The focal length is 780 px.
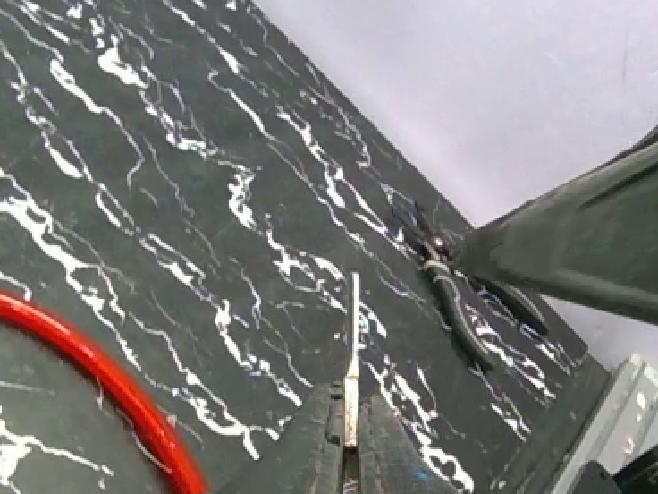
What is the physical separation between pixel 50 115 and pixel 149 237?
110mm

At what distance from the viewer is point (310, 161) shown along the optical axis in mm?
662

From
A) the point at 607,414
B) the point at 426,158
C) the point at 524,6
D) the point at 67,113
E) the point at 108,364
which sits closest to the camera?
the point at 108,364

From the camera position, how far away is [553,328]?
2.301 feet

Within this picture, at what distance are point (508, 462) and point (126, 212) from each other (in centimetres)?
31.5

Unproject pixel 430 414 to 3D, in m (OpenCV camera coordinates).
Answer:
(0.071, 0.116, 0.529)

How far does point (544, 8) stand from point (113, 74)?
37.0cm

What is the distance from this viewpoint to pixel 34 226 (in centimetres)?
45.4

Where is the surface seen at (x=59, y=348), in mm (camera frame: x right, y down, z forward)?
(-139, 53, 403)

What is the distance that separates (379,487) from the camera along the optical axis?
94mm

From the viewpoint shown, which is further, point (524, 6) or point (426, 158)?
point (426, 158)

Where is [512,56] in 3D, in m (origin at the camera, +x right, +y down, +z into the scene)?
(0.168, -0.172, 0.714)

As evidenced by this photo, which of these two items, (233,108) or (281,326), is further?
(233,108)

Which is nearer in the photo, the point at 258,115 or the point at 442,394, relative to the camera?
the point at 442,394

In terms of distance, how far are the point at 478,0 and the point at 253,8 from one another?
0.738ft

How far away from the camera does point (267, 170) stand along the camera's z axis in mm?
620

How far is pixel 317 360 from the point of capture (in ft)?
1.655

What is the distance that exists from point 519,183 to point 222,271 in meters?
0.350

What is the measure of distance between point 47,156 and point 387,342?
0.847ft

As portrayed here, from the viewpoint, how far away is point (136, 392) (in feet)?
1.309

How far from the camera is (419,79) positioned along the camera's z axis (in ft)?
2.524

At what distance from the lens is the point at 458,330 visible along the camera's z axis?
0.607 metres

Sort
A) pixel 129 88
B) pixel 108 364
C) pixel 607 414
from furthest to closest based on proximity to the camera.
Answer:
pixel 607 414 → pixel 129 88 → pixel 108 364
